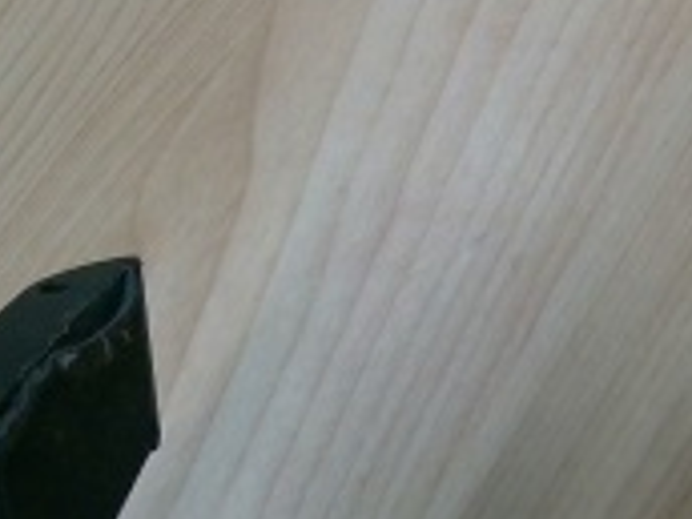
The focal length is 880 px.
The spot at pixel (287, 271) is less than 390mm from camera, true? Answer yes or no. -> yes
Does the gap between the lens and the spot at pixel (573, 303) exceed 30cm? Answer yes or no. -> no
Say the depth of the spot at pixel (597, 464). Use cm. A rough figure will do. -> The camera is 13cm from the spot at pixel (597, 464).
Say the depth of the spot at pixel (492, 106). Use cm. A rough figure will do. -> About 16cm from the camera.
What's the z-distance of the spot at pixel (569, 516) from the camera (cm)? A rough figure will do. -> It's roughly 13cm from the lens.
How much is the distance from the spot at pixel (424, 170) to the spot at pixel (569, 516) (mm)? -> That's roughly 67mm.
